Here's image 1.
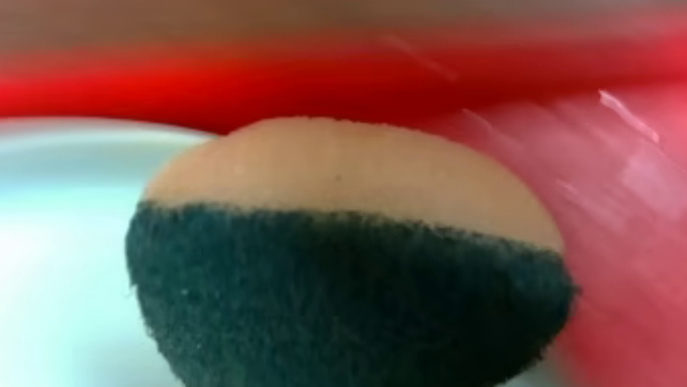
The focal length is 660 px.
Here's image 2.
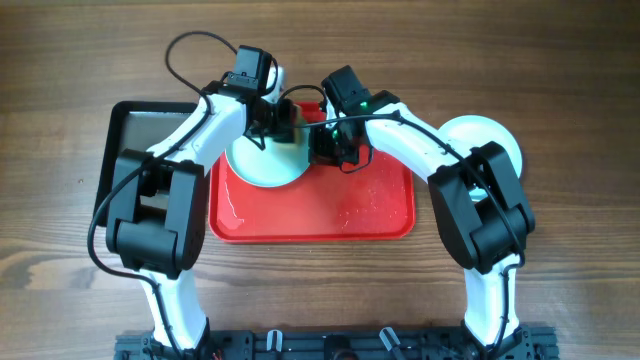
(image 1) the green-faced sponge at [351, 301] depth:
8.6 cm
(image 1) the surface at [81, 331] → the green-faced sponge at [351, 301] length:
4.7 cm
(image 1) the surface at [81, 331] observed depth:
10.3 cm
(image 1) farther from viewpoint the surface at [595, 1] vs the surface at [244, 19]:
the surface at [595, 1]
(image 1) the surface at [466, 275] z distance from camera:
9.0 cm
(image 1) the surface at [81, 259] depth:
10.0 cm
